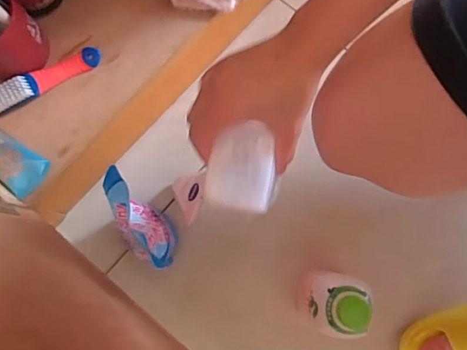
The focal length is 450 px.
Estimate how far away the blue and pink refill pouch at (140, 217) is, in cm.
55.6
